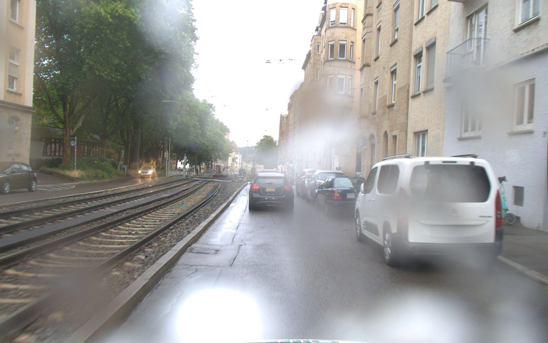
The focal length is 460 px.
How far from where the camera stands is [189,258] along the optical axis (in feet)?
25.7

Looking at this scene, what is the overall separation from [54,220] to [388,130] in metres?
18.4

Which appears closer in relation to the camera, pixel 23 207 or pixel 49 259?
pixel 49 259

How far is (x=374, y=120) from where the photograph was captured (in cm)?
2892

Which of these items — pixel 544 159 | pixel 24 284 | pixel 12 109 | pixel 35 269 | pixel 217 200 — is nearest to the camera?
pixel 24 284

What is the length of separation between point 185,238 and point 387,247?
392cm

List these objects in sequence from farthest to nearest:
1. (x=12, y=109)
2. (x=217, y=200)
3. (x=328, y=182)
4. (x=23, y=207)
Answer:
1. (x=12, y=109)
2. (x=217, y=200)
3. (x=328, y=182)
4. (x=23, y=207)

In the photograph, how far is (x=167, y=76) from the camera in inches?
1742

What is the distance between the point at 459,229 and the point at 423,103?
13.9 metres

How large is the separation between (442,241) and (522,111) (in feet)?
25.2

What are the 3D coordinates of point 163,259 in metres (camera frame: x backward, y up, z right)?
(-7.05, -1.32, -1.75)

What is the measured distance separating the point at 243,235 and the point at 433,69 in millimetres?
12569

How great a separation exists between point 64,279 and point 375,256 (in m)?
5.17

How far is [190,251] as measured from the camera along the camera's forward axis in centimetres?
853

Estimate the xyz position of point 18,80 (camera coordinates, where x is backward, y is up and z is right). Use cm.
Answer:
(-3042, 552, -1719)

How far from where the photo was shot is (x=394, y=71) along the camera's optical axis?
83.1 ft

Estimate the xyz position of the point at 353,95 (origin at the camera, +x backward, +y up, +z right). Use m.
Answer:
(-47.66, 7.23, 7.77)

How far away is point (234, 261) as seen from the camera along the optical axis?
26.1 ft

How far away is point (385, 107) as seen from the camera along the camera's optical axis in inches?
1045

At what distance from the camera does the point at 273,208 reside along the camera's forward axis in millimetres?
17323

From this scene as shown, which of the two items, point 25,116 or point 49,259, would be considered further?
point 25,116

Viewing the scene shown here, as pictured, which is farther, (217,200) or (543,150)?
(217,200)

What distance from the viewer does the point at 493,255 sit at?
7496mm
